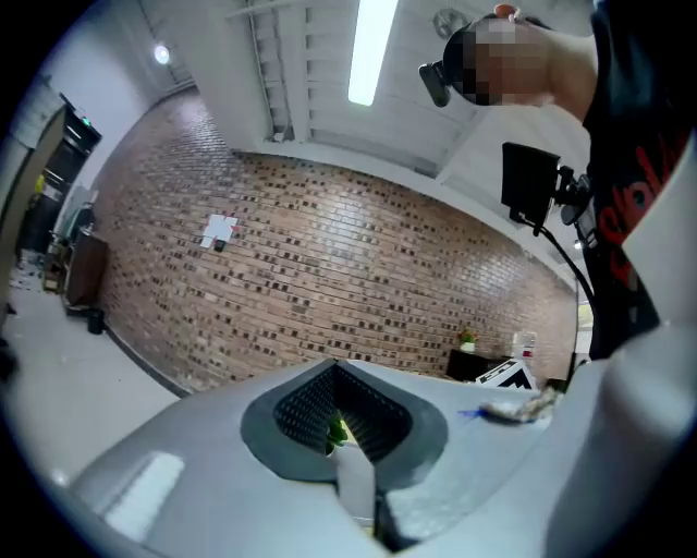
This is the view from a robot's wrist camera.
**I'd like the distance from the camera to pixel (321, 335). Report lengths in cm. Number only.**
119.2

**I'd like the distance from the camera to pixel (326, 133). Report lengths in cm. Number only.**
147.1

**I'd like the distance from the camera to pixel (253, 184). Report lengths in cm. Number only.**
130.6

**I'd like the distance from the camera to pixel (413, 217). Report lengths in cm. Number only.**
146.6

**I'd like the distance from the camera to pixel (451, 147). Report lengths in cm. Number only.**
123.6

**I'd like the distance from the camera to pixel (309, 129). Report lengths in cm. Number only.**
142.2

